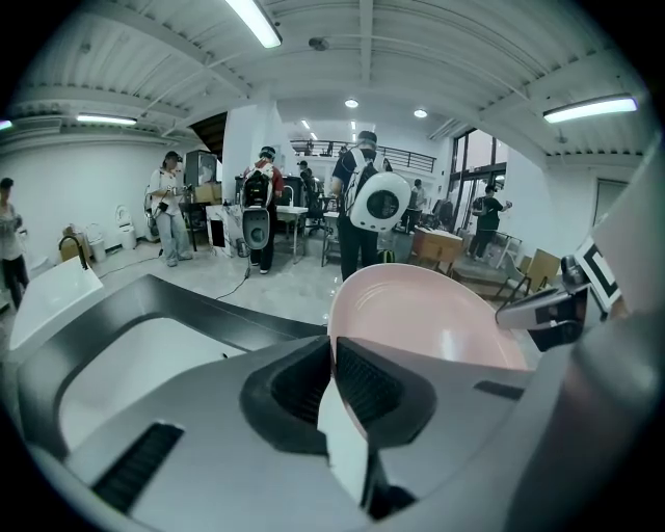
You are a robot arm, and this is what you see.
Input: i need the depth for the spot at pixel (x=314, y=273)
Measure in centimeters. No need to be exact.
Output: 208
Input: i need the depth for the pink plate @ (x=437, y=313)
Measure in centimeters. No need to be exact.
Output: 18
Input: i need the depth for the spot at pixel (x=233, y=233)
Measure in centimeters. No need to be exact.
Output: 216
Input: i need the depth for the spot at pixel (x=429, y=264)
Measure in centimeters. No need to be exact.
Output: 219
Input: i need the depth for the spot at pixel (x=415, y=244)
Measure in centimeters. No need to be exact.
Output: 213
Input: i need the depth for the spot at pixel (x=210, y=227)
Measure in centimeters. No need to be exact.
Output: 206
